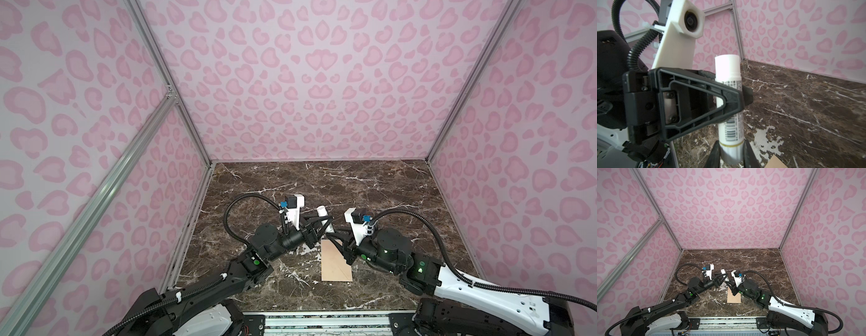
Input: Are you pointing at the glue stick at column 728, row 69 closely enough that the miss is under 1 inch?
Output: no
Input: Given the gripper's current pointing direction, how far ahead of the fingertips is the glue stick at column 728, row 69 (inches)?
Output: That'd be 0.6 inches.
